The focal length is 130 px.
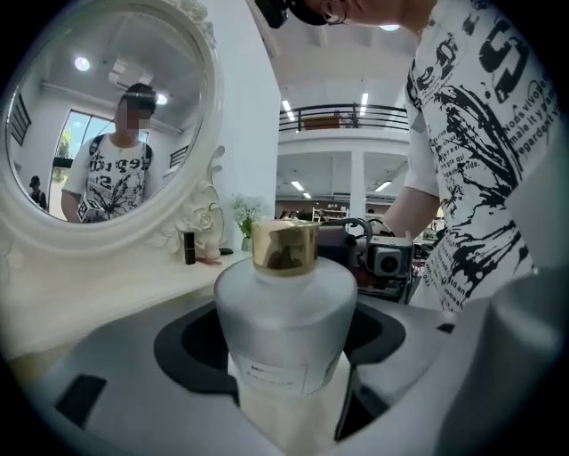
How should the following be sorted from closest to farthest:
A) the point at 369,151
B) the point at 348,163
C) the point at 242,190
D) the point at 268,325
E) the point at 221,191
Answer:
the point at 268,325
the point at 221,191
the point at 242,190
the point at 369,151
the point at 348,163

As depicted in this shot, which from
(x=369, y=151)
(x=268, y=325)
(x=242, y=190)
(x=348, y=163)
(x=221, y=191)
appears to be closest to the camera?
(x=268, y=325)

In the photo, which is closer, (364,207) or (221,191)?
(221,191)

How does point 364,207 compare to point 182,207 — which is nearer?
point 182,207

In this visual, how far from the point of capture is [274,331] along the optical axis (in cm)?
6.1

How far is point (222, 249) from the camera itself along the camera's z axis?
1.194ft

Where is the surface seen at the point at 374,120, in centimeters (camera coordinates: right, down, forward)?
(223.9, -265.1, 242.2)

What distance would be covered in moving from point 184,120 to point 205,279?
1.309ft

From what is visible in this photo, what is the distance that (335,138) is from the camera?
2407 mm

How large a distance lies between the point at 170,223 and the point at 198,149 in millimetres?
195

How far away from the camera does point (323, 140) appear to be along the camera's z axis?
2.495 metres

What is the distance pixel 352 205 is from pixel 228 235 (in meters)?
2.542

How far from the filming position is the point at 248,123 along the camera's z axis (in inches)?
19.86

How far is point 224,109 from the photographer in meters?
0.331

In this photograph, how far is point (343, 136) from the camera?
7.662 feet

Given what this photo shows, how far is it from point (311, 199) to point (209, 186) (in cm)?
456.7

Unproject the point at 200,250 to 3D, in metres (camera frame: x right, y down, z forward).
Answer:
(-0.215, 0.059, 0.310)

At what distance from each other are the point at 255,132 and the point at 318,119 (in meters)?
3.145

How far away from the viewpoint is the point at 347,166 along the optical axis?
3053mm

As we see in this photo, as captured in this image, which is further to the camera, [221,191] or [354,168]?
[354,168]

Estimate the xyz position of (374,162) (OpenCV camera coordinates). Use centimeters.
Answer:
(221.0, -159.4, 273.4)

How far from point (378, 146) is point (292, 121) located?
6.839 ft

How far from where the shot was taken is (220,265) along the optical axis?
280 mm
